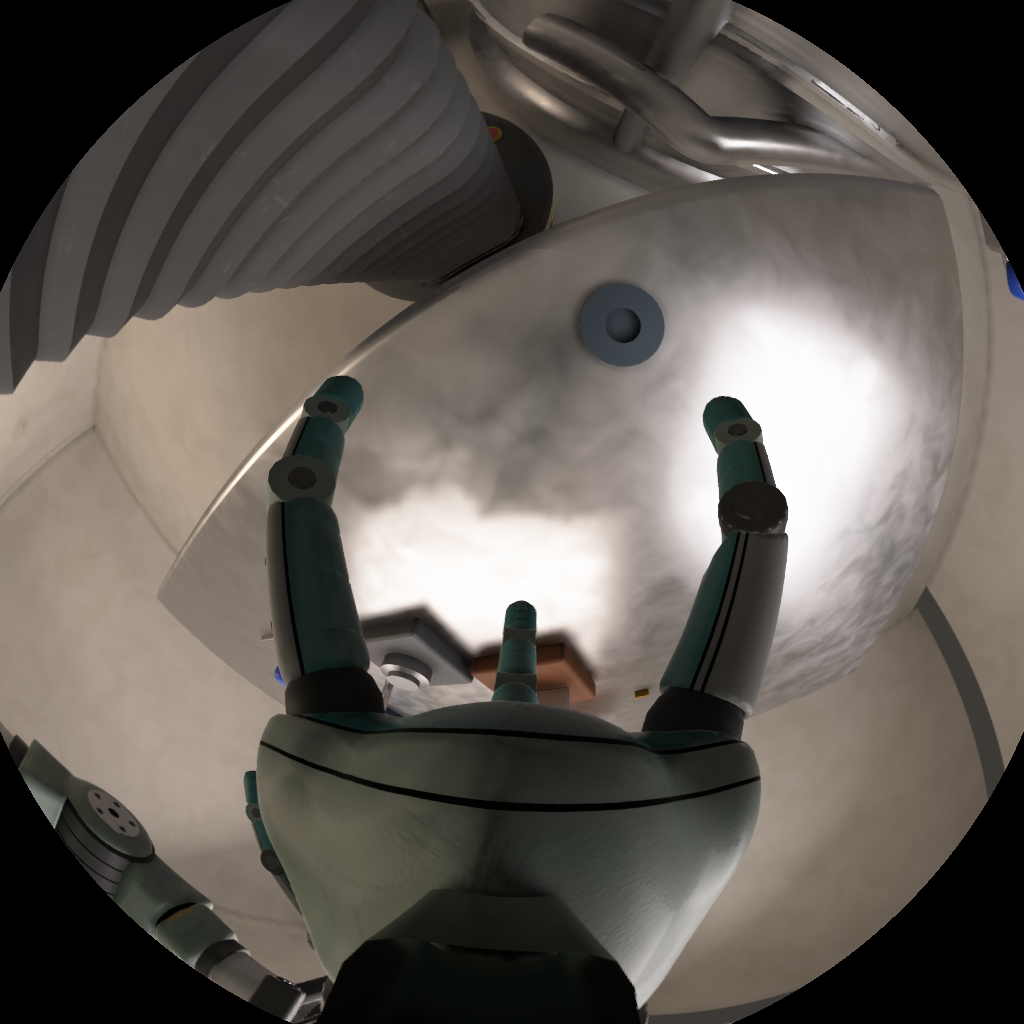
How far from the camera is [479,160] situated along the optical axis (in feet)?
0.683

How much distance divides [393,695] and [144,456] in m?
2.775

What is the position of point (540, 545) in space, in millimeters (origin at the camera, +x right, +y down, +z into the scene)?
(24, 29, 284)

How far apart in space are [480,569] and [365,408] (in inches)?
6.88

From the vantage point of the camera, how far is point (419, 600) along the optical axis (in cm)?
35.2

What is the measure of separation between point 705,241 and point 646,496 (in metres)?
0.188

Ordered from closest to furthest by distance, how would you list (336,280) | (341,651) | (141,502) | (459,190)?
1. (341,651)
2. (459,190)
3. (336,280)
4. (141,502)

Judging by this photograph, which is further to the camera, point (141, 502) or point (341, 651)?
point (141, 502)

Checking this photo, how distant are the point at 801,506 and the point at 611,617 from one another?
0.738 ft

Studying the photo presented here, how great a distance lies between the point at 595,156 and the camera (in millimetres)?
511

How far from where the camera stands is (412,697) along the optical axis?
0.553 meters

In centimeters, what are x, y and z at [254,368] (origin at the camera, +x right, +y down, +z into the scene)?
(-108.5, -60.4, 103.1)

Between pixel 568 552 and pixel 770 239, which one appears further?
pixel 568 552

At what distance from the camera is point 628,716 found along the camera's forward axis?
517 millimetres

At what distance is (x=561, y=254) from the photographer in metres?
0.153

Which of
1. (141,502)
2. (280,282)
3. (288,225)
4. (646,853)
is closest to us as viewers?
(646,853)

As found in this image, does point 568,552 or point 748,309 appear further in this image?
point 568,552

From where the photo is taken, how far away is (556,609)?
0.334 m

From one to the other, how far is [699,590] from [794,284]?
23.4 cm

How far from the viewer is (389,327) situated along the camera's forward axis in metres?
0.190

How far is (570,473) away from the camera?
9.44 inches

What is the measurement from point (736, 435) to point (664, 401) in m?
0.130

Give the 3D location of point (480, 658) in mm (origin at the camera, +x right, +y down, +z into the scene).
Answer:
(-41, 189, 404)
